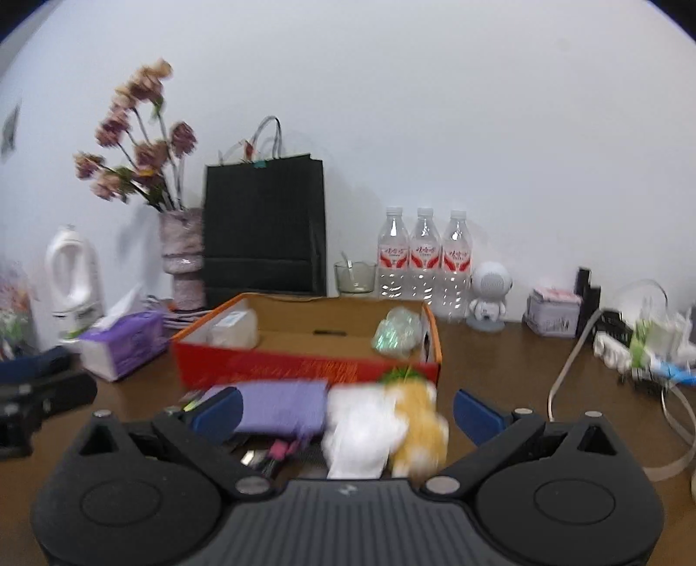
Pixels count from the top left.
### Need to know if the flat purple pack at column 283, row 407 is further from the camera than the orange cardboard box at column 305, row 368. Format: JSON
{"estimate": false}

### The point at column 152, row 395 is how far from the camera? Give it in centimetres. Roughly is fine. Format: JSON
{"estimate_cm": 37}

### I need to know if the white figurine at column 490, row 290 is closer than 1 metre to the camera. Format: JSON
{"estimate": true}

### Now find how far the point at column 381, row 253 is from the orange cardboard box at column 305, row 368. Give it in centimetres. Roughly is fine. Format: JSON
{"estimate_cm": 35}

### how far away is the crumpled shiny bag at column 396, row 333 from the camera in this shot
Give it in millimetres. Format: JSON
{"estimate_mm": 476}

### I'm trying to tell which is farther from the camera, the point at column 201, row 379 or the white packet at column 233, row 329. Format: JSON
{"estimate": "white packet at column 233, row 329"}

